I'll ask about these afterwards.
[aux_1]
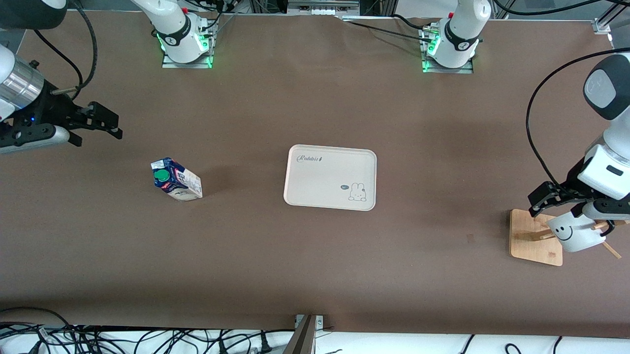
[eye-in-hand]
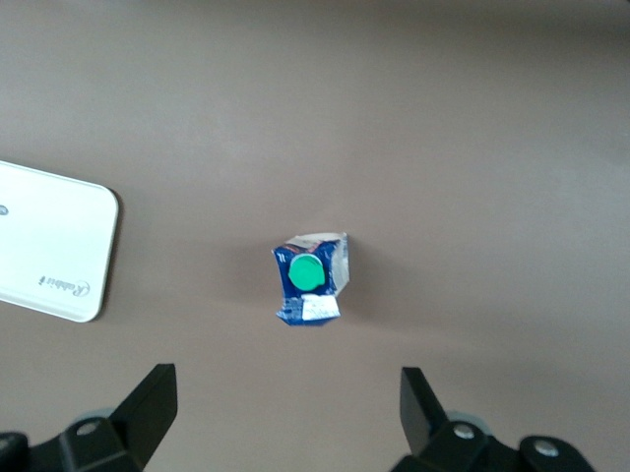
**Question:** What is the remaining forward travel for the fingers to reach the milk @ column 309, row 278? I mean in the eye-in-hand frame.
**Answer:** about 19.5 centimeters

